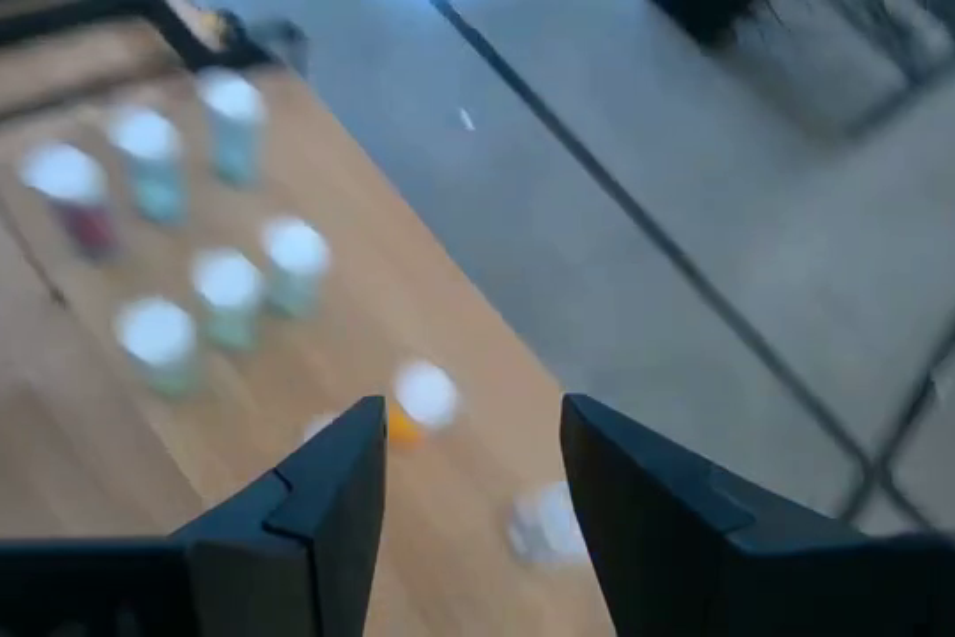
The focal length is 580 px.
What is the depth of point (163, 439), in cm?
27.4
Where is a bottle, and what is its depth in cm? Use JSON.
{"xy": [144, 135], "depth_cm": 27.0}
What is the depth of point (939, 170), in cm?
247.6
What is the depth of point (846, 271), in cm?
201.2
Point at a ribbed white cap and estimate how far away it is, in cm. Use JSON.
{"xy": [61, 170], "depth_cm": 25.0}
